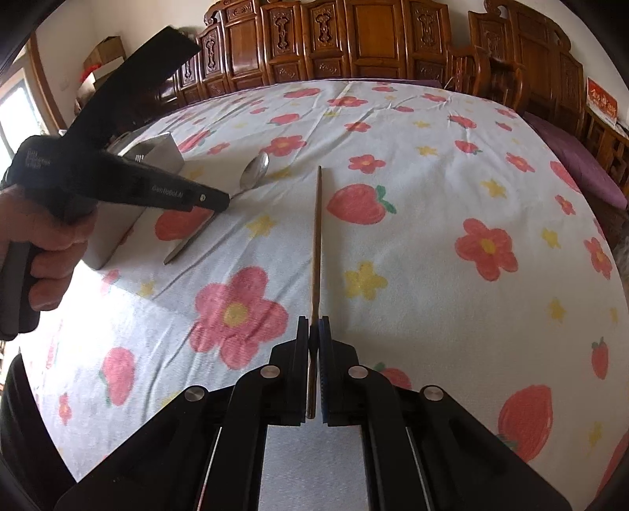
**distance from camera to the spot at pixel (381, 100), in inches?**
13.3 in

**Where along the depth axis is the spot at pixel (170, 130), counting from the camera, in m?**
0.460 m

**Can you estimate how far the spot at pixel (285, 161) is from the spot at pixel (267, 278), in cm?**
14.7 cm

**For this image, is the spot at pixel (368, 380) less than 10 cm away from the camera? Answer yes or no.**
yes

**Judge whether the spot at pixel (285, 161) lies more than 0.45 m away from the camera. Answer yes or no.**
no

